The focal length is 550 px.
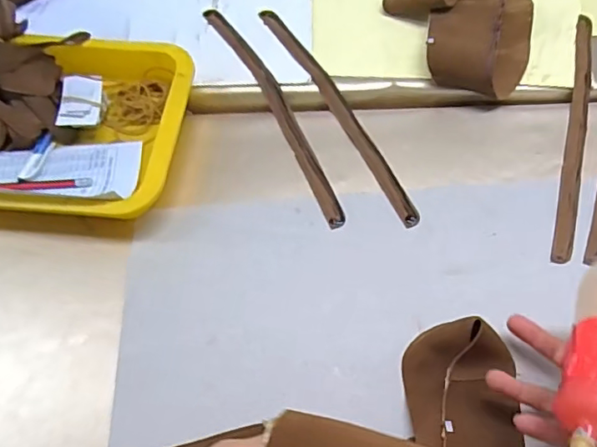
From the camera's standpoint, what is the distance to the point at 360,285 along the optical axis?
1.566ft

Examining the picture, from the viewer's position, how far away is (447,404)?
0.385 metres

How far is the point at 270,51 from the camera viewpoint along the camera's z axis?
0.617 metres

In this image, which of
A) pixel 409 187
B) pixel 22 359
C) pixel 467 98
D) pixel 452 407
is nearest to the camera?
pixel 452 407

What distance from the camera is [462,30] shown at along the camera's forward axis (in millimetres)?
572

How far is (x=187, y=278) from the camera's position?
494 mm

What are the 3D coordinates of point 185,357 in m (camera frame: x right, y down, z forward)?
(-0.091, 0.111, 0.456)

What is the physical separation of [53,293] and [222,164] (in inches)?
7.62

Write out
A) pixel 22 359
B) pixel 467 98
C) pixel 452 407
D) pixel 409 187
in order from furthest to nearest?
pixel 467 98, pixel 409 187, pixel 22 359, pixel 452 407

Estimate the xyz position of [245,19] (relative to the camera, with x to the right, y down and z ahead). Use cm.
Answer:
(-5.6, -22.8, 65.0)

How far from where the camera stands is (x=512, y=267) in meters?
0.467

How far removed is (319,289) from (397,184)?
13.0cm

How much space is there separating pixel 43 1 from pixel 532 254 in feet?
2.003

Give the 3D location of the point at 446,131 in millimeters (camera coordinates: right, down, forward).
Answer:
(152, -93, 556)

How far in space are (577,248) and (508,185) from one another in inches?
3.46

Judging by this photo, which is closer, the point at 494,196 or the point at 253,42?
the point at 494,196

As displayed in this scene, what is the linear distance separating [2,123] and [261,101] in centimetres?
24.6

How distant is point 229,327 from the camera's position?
467mm

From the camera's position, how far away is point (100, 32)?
65.9 centimetres

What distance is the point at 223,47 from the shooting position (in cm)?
63.2

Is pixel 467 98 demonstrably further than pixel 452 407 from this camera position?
Yes

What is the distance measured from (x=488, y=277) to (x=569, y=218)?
10.0 cm

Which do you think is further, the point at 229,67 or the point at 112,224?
the point at 229,67
